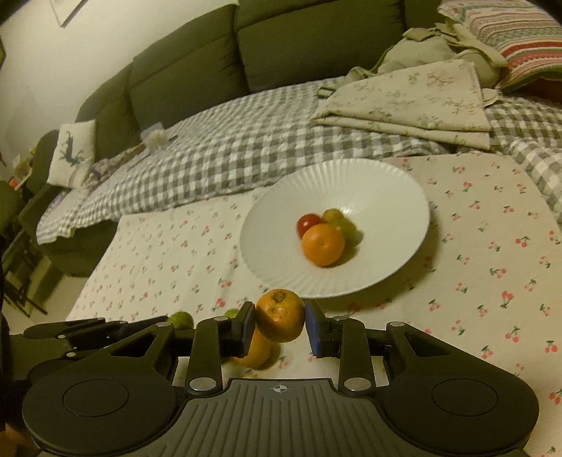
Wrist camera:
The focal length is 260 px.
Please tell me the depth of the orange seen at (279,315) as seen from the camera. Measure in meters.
0.130

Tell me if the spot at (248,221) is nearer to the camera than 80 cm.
yep

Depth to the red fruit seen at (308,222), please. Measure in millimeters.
290

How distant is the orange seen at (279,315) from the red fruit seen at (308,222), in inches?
6.7

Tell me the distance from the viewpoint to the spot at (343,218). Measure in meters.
0.303

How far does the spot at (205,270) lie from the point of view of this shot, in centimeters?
34.7

